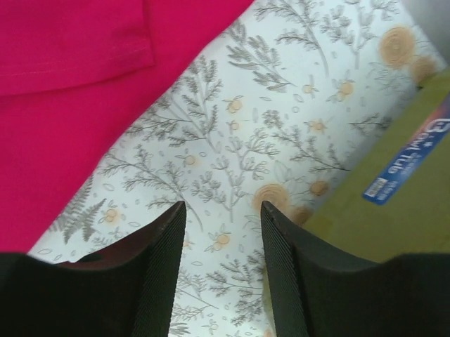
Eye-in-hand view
> Question for the scene: gripper goes 20 cm ahead in its facing direction — is the red cloth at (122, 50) still beyond it? (Y/N)
N
> Tell me the sideways distance I'd have to cover to line up with the red cloth. Use centimeters. Use a full sentence.
The side offset from the fingertips to the red cloth works out to 8.6 cm left.
